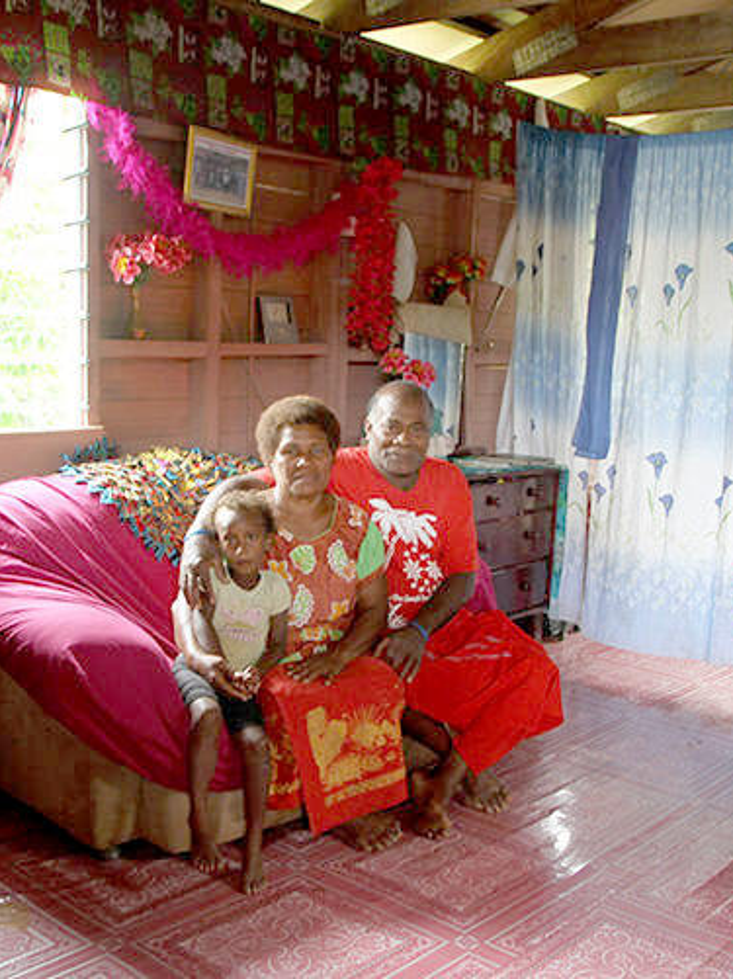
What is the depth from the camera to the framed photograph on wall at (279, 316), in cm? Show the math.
Edges: (276, 295), (276, 344)
True span across the line of sight ~ 21.7 cm
Span in pixels = 344 - 295 = 49 px
Focal length ~ 1000 px
Depth = focal length * true span / span in pixels = 1000 * 21.7 / 49 = 442.9 cm
